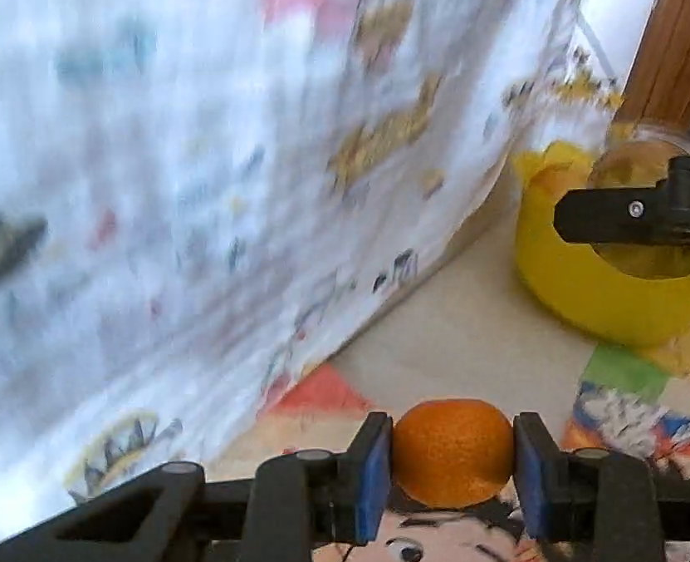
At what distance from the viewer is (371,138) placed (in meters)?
0.202

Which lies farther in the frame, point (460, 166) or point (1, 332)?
point (460, 166)

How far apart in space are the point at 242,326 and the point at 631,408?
11.61 inches

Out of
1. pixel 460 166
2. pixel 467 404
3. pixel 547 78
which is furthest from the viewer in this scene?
pixel 547 78

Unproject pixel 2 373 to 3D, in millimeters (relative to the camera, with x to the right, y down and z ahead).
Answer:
(-71, 18, 111)

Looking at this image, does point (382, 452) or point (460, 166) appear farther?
point (460, 166)

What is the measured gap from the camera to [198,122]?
0.131 meters

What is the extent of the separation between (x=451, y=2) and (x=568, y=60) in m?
0.266

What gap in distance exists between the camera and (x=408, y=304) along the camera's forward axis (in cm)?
42.7

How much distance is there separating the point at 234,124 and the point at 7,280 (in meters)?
0.064

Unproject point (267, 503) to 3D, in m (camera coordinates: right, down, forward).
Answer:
(-0.012, 0.032, 0.086)

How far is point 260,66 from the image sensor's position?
138 millimetres

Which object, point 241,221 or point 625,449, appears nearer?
point 241,221

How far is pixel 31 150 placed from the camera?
0.321ft

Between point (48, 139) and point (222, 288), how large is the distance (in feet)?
0.252

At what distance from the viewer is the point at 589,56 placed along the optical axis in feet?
1.400

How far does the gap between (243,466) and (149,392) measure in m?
0.127

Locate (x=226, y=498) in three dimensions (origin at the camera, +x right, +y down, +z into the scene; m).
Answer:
(-0.020, 0.035, 0.096)

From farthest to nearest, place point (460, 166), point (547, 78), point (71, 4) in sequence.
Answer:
point (547, 78) > point (460, 166) > point (71, 4)

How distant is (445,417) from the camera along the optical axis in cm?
13.8

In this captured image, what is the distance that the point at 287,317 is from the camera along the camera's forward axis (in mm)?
212

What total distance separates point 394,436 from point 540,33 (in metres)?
0.281

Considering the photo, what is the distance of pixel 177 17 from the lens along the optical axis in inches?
4.37
